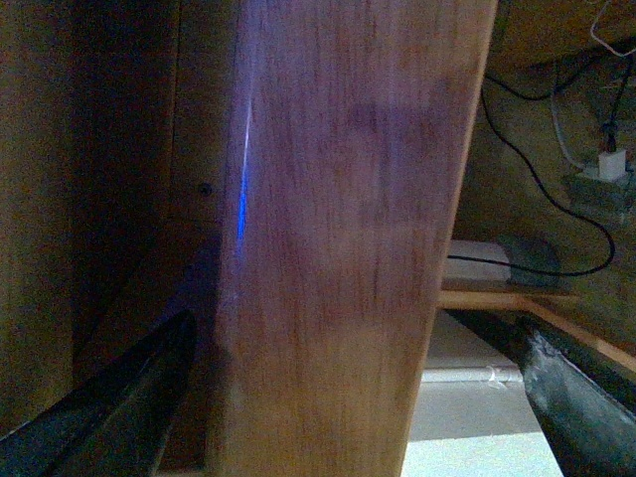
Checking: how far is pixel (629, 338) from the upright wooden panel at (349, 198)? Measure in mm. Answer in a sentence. A string stretched from pixel (629, 338) to the upright wooden panel at (349, 198) would measure 778 mm.
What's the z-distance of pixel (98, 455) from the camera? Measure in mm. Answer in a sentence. Pixel (98, 455) lies at roughly 65 mm from the camera.
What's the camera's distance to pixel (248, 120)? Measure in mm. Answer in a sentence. The depth at pixel (248, 120) is 72 mm.
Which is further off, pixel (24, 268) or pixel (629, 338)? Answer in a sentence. Between pixel (629, 338) and pixel (24, 268), the one that lies farther from the camera is pixel (629, 338).
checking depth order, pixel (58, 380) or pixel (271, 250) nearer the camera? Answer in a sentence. When pixel (58, 380) and pixel (271, 250) are compared by distance to the camera, the closer is pixel (271, 250).
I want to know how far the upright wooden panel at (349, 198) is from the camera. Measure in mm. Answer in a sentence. In camera coordinates, the upright wooden panel at (349, 198) has a depth of 76 mm.
